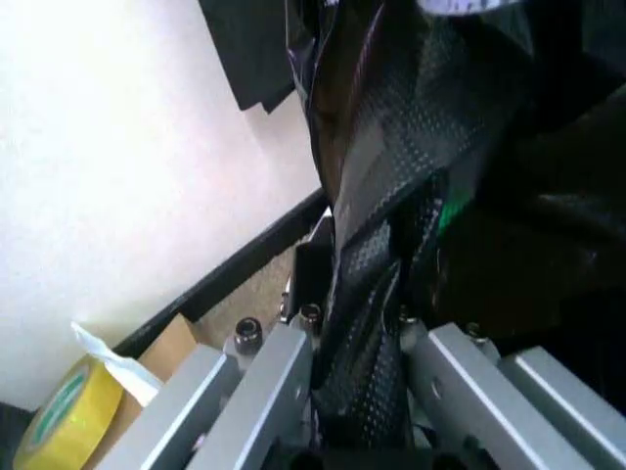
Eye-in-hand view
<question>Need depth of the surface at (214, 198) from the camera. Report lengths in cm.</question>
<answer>Roughly 39.3 cm from the viewpoint.</answer>
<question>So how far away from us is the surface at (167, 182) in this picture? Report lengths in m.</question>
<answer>I'd estimate 0.356 m.</answer>
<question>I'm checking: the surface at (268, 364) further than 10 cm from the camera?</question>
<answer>no</answer>
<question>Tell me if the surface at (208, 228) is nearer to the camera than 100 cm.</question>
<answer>yes</answer>
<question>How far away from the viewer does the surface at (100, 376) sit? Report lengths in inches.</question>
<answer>I'd say 15.0 in.</answer>
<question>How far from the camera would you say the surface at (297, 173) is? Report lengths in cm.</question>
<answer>Looks like 43.0 cm.</answer>
